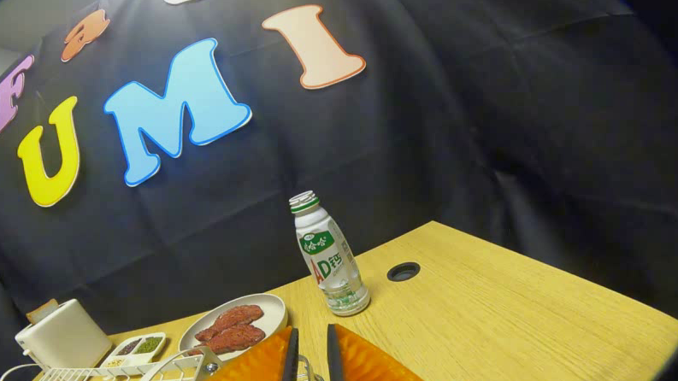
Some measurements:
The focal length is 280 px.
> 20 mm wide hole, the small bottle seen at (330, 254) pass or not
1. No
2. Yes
1. No
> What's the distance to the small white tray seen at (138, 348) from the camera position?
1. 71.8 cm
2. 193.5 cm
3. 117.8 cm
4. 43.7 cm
4. 43.7 cm
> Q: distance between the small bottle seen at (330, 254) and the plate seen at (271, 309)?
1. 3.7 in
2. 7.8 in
2. 7.8 in
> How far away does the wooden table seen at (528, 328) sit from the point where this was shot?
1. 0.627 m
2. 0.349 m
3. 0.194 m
3. 0.194 m
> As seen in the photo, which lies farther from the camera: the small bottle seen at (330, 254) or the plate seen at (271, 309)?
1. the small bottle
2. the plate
2. the plate
